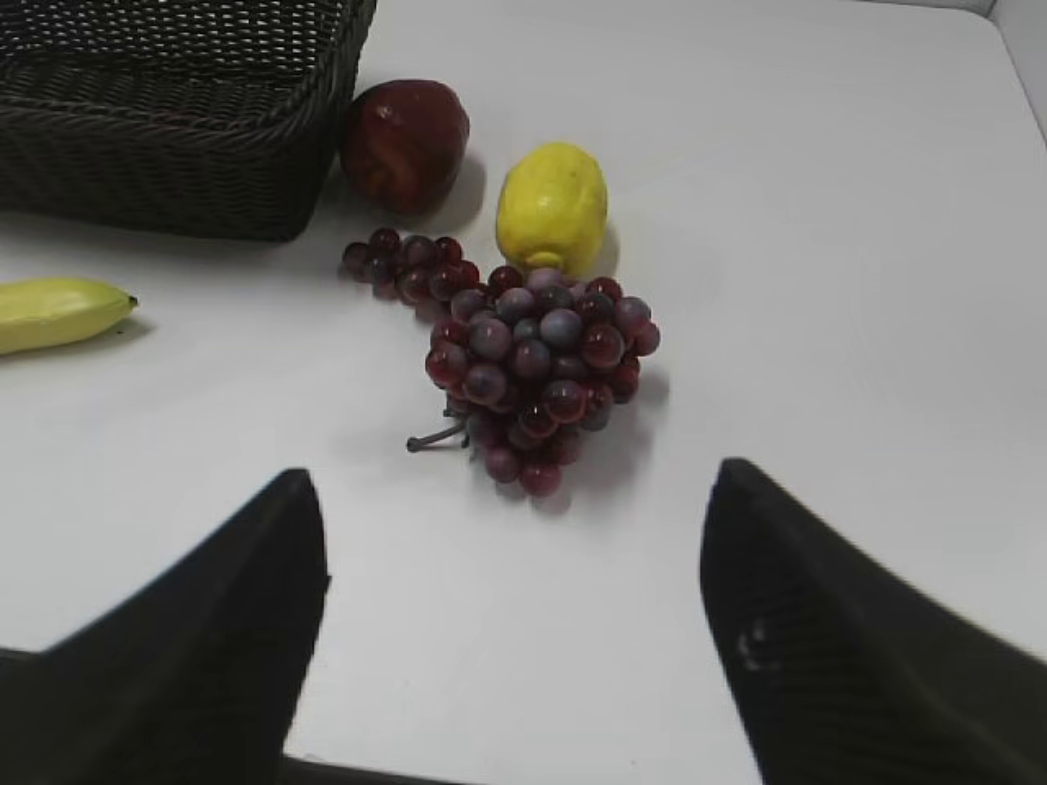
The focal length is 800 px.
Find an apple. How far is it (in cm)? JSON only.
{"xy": [404, 138], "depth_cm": 44.2}
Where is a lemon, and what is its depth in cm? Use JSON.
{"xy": [553, 192], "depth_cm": 41.7}
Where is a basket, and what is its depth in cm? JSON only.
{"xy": [157, 115], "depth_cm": 38.5}
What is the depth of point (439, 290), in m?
0.41
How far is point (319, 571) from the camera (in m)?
0.12
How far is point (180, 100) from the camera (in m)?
0.54
